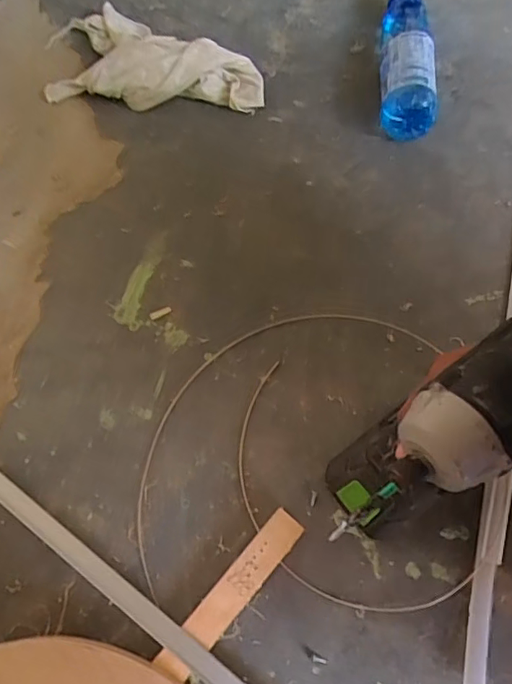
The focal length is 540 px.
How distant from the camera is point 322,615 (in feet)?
1.479

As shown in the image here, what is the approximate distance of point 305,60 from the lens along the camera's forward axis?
69.3cm

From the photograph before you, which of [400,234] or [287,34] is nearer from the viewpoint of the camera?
[400,234]

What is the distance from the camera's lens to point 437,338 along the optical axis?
1.817 feet

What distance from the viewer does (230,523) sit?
1.570 feet

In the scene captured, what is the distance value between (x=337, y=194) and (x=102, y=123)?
288 millimetres

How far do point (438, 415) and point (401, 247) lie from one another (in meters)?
0.347

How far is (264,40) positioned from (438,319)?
1.395 ft

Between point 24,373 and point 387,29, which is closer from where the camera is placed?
point 24,373

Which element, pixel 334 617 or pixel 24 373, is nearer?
pixel 334 617

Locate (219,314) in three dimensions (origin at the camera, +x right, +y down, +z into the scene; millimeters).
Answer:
(-38, -28, 561)

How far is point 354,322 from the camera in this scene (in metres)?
0.557

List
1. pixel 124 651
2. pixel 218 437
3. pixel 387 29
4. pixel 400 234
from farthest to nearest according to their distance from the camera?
pixel 387 29 > pixel 400 234 > pixel 218 437 > pixel 124 651

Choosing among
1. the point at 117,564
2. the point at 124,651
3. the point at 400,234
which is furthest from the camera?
the point at 400,234

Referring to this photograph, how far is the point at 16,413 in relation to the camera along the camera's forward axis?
51.5 cm

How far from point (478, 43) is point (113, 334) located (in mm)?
595

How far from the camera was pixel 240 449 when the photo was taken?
1.657 ft

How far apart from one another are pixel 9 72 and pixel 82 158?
0.618ft

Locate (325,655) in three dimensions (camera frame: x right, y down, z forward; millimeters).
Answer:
(57, 259, 439)

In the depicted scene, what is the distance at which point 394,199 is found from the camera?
61.9 cm

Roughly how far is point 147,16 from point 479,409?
70.7 centimetres

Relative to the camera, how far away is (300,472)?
497 mm

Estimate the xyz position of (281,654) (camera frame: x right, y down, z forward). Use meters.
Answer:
(0.021, 0.258, 0.438)
